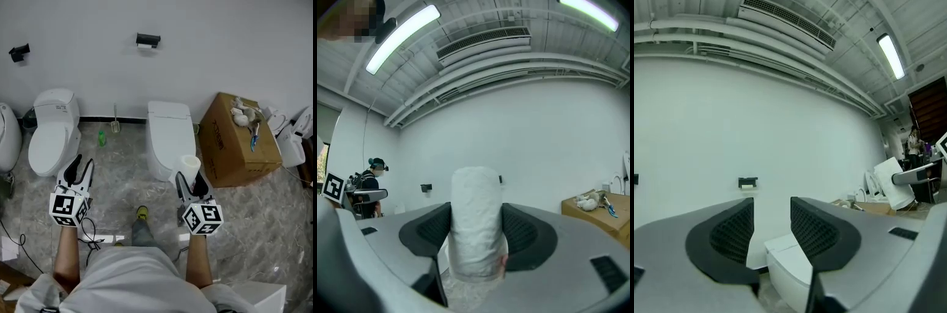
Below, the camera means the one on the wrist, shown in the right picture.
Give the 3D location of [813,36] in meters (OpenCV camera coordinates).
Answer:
(0.351, -1.497, 1.034)

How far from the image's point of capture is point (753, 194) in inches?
45.34

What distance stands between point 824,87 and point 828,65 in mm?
499

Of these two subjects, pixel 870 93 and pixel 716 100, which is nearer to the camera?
pixel 716 100

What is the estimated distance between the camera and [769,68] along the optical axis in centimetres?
149.8

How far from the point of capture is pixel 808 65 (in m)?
1.503

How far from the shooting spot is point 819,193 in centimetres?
165.0

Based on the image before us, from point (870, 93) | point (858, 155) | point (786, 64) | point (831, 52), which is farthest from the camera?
point (870, 93)

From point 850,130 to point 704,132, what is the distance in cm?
266.7

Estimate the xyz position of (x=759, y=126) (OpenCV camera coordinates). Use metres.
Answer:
(-0.362, -0.346, 1.292)

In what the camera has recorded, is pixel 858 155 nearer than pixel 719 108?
No

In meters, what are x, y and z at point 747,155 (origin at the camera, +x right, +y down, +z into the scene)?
(-0.450, -0.007, 1.176)

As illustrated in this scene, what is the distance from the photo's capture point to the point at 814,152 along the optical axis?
5.615ft

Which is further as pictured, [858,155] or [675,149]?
[858,155]

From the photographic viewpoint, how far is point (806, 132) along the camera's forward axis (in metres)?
1.685

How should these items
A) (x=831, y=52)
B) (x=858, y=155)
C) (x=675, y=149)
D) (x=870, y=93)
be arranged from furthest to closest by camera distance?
(x=870, y=93) → (x=858, y=155) → (x=831, y=52) → (x=675, y=149)

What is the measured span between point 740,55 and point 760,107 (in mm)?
809

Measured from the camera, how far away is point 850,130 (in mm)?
2448

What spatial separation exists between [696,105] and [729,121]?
41.7 cm

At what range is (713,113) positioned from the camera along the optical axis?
1.018m

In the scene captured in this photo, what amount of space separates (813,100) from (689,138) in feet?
6.340

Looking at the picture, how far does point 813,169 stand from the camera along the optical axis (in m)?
1.650

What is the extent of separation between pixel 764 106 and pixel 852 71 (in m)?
2.257
